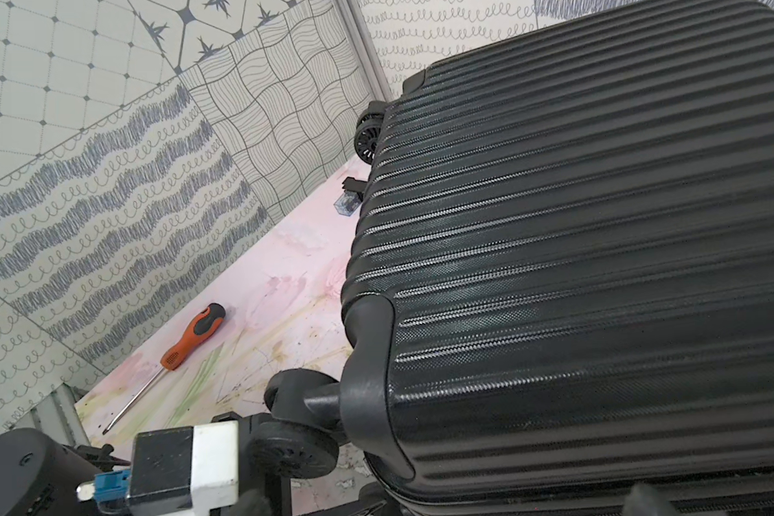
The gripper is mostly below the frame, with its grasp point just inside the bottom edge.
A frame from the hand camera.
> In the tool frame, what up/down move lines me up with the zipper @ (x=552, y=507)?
The gripper should go 121 millimetres down.
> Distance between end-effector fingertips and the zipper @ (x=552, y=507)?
It measures 161 millimetres.
